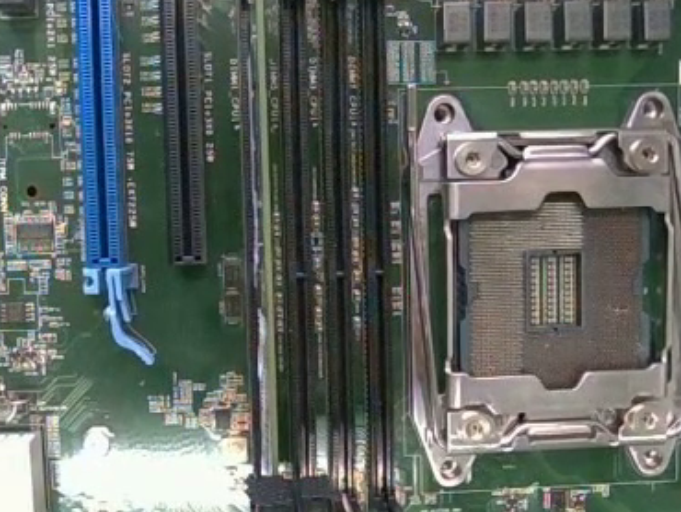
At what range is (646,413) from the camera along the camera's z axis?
20.2 cm

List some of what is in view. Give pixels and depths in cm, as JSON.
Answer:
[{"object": "ram", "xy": [260, 192], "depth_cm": 18.6}]

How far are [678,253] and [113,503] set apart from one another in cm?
16.6

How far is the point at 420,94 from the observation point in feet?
0.64

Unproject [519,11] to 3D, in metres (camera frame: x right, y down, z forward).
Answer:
(0.046, -0.063, 0.195)

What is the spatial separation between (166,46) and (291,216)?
0.175 ft

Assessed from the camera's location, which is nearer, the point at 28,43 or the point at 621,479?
the point at 28,43

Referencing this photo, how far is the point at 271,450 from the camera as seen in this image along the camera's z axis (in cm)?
18.9

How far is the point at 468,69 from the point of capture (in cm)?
19.6

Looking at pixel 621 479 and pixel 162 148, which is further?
pixel 621 479

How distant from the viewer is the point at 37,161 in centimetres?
18.0

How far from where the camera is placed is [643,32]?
198 mm

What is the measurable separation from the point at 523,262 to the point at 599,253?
0.02m

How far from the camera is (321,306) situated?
0.19 m

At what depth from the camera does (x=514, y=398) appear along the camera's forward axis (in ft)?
0.64

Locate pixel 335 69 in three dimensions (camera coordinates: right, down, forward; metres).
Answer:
(-0.002, -0.048, 0.189)

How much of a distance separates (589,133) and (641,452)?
0.09m

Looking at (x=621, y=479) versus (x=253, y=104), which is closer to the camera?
(x=253, y=104)
